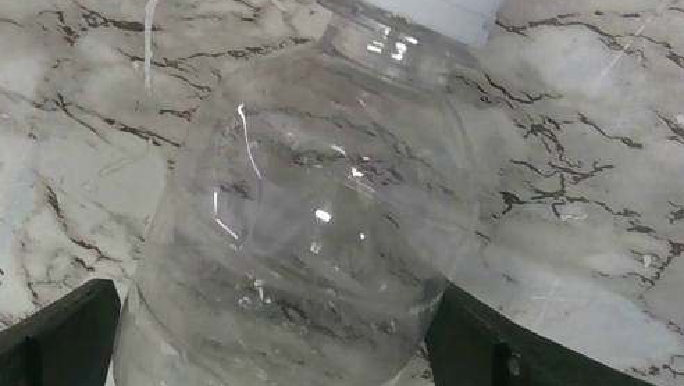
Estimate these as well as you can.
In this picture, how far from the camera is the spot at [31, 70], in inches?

6.3

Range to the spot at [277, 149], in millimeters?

126

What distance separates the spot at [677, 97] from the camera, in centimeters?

14.2

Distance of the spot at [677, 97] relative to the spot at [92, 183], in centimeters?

15.1

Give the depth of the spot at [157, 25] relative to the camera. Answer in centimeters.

15.2

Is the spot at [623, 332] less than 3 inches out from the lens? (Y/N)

N

